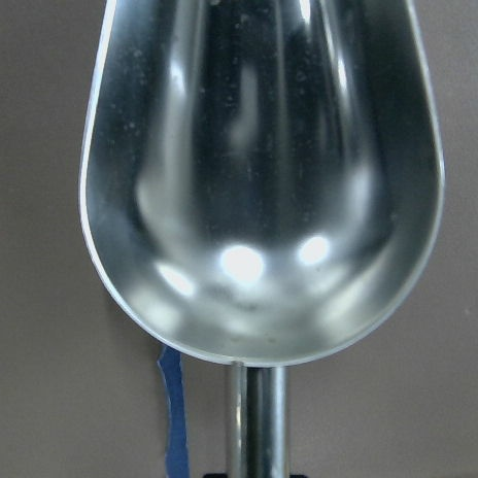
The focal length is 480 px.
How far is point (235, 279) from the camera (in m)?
0.142
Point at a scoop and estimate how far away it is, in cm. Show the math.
Position in the image: (261, 182)
Opposite edges: (88, 247), (431, 247)
Size in pixels = 431 − 88 = 343 px
Physical size ≈ 10.4 cm
Distance from the camera = focal length × physical size / size in pixels = 480 × 10.4 / 343 = 14.6 cm
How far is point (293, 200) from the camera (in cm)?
14.9
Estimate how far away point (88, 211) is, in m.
0.139
